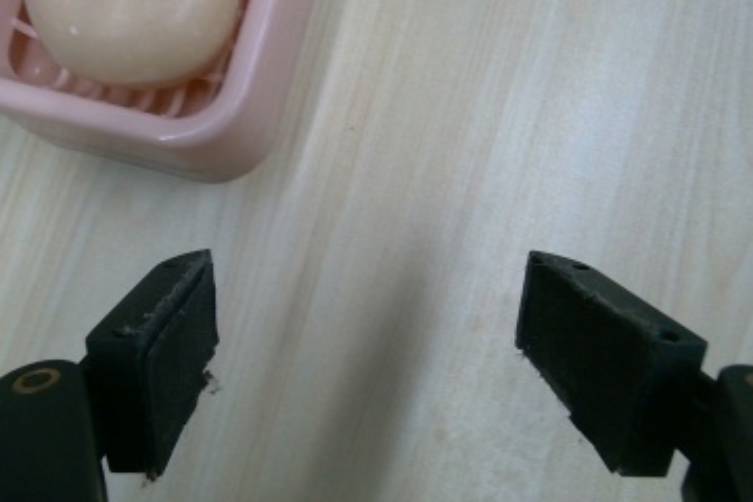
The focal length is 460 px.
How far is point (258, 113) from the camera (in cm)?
12.2
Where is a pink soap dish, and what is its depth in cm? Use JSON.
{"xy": [191, 130], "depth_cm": 11.3}
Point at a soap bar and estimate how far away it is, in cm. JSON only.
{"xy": [126, 42], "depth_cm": 10.8}
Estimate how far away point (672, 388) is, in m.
0.07
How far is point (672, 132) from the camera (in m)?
0.14
